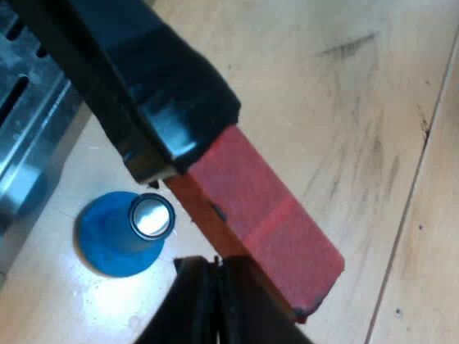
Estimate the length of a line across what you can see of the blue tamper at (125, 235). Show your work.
Real span: about 5.0 cm
Opposite edges: (123, 276), (128, 192)
Span in pixels = sqrt((128 - 123)^2 + (276 - 192)^2) = 84 px
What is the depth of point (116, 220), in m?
0.254
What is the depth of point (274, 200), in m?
0.127
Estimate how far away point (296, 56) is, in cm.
38.0
